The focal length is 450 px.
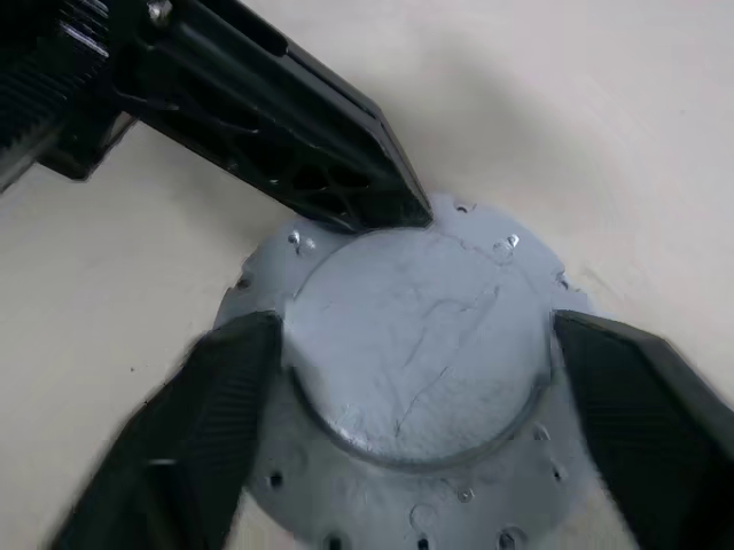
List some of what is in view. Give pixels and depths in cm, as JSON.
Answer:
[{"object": "lid", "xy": [401, 288], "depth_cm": 10.3}]

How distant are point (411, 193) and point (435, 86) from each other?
0.324ft

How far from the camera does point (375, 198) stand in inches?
4.23

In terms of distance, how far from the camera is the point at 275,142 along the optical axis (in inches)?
3.68

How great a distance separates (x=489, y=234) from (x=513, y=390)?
1.59 inches

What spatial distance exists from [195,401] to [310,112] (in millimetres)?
59

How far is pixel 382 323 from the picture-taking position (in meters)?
0.099

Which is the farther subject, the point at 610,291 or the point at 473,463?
the point at 610,291

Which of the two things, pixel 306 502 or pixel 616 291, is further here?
pixel 616 291

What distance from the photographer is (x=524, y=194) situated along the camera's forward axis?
0.526ft

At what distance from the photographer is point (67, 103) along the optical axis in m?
0.080

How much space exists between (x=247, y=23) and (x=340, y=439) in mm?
83

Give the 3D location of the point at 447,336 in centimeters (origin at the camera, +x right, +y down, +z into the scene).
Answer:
(1.8, 1.3, 9.8)

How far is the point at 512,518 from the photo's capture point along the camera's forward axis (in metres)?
0.084

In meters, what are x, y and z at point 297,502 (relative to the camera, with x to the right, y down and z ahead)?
(-0.012, 0.043, 0.085)

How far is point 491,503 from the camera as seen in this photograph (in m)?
0.085

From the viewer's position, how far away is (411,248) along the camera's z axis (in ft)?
0.351
